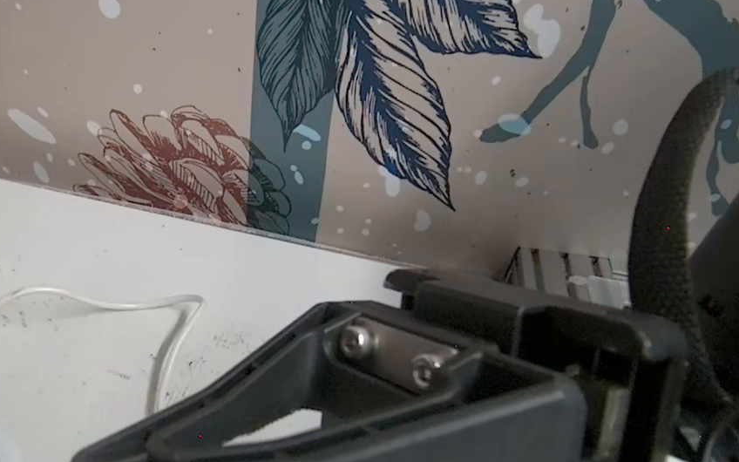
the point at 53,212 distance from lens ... 60.5 centimetres
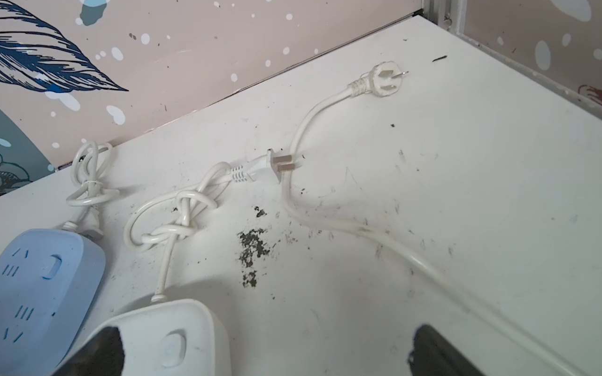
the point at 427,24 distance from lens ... 39.2 centimetres
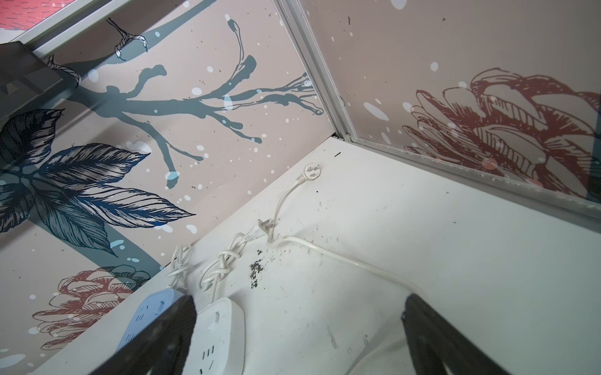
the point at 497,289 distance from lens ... 16.9 centimetres
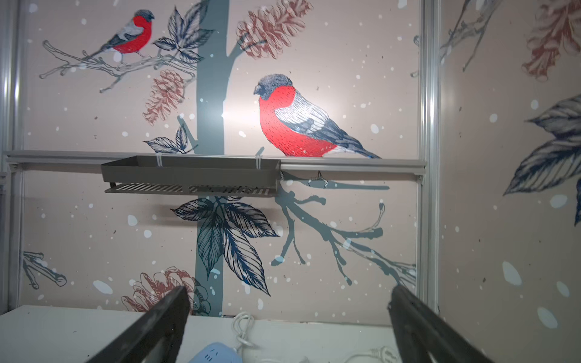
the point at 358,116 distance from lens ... 59.7 centimetres
